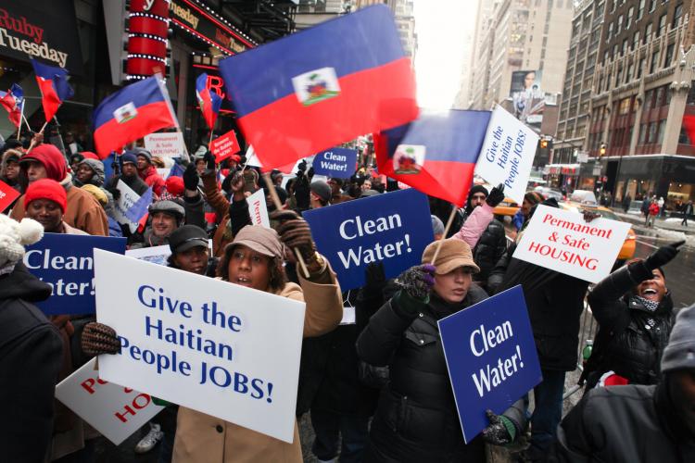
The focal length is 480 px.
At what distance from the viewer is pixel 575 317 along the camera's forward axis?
3719mm

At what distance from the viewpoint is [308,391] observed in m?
3.18

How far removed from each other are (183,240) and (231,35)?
22.8 m

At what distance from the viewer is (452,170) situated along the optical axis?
3.18 metres

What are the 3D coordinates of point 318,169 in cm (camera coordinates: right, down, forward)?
(-60, -126, 974)

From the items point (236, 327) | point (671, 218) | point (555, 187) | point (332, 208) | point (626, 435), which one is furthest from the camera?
point (555, 187)

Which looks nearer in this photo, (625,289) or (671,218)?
(625,289)

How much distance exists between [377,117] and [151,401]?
7.07ft

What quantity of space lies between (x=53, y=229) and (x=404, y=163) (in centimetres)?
246

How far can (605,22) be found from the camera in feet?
207

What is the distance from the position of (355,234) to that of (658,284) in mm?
2132

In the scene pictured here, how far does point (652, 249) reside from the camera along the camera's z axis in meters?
18.2

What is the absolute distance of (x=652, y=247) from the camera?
1900cm

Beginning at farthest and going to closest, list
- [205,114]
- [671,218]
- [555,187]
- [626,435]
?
1. [555,187]
2. [671,218]
3. [205,114]
4. [626,435]

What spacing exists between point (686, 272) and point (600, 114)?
55109mm

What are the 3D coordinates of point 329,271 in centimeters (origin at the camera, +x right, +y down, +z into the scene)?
(-9, 19, 230)

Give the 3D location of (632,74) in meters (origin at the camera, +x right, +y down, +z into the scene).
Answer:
(31.83, -17.54, 53.28)

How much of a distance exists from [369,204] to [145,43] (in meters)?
14.7

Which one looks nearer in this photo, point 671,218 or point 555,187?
point 671,218

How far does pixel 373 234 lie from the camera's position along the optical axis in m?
3.46

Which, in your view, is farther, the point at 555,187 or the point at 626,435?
the point at 555,187

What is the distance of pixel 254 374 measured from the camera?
2008 millimetres

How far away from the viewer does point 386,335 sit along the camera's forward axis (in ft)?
7.82
